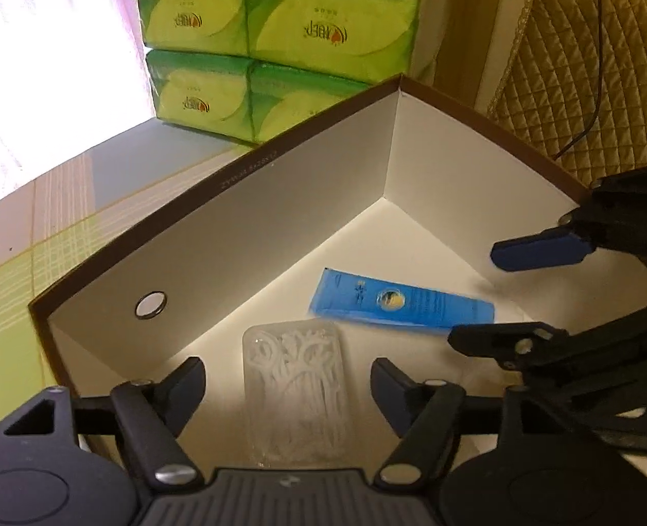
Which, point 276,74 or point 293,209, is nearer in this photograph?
point 293,209

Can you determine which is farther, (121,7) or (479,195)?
(121,7)

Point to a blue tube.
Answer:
(399, 303)

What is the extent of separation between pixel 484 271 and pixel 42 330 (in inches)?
10.81

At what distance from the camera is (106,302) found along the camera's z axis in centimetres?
15.7

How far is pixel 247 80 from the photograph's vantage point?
0.28 meters

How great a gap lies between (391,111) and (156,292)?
0.18 meters

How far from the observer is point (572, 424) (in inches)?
2.70

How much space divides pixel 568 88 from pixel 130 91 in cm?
117.4

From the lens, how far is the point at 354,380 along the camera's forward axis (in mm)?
230

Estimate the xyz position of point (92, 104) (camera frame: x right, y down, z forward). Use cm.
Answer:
(-71.2, -50.6, 97.1)

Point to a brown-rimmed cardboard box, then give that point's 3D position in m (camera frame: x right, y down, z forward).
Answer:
(251, 220), at (-0.038, -0.023, 0.203)

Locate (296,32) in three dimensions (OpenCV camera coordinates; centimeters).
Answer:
(-1.6, -16.8, 24.3)

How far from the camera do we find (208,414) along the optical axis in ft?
0.70

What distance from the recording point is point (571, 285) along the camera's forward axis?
20.6 centimetres

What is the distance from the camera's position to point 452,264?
0.28m

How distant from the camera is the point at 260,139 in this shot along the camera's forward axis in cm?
32.6

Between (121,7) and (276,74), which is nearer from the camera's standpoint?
(276,74)

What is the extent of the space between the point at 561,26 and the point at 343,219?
0.53m

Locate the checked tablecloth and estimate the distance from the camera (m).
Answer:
[9,260], 0.273 m
